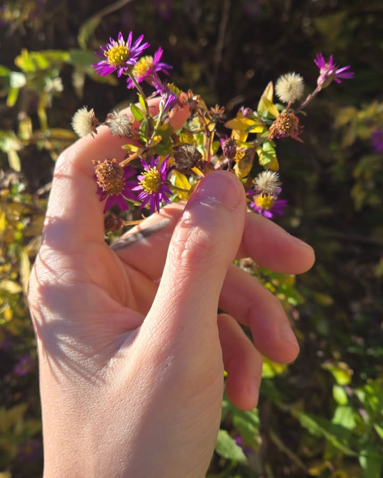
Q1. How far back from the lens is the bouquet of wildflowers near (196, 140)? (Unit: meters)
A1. Around 0.254 meters.

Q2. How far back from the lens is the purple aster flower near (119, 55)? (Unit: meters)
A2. Around 0.232 meters.

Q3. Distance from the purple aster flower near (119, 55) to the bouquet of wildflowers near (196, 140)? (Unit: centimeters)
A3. Around 4.6 centimeters.

